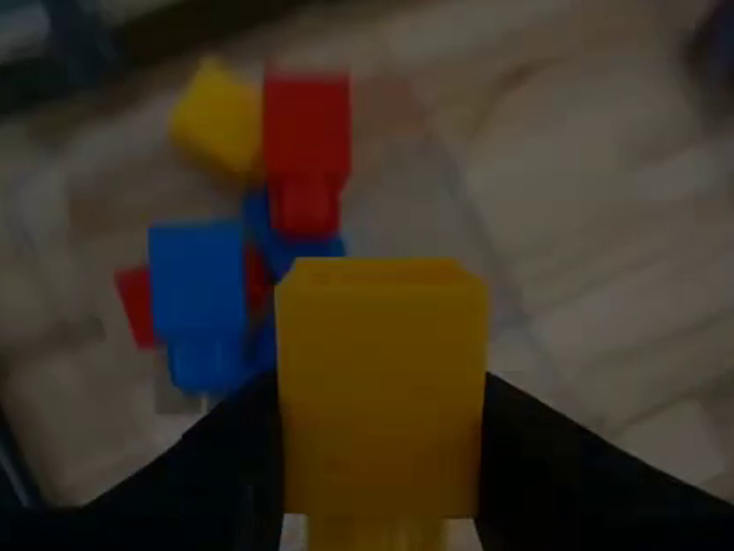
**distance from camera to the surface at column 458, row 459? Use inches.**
approximately 3.6 inches

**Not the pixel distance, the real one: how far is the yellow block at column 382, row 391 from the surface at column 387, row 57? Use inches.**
approximately 9.3 inches

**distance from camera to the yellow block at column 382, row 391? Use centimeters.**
approximately 8.9 centimeters

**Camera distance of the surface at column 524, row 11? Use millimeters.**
approximately 305 millimeters

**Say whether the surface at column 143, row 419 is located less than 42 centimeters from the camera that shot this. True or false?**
true

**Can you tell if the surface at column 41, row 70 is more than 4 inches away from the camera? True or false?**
true

